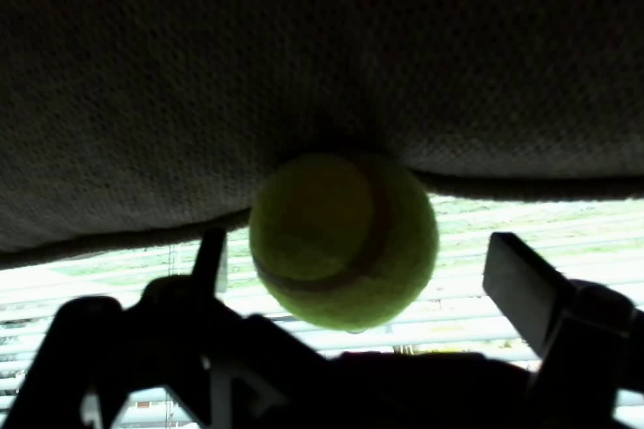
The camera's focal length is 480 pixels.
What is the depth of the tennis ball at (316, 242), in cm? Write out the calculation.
Actual span ~ 5.8 cm
Edges: (249, 242), (437, 242)
Span in the image = 437 - 249 = 188 px
Depth = focal length * actual span / span in the image = 480 * 5.8 / 188 = 14.8 cm
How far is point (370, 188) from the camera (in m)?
0.139
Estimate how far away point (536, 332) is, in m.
0.131
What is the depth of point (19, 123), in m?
0.155
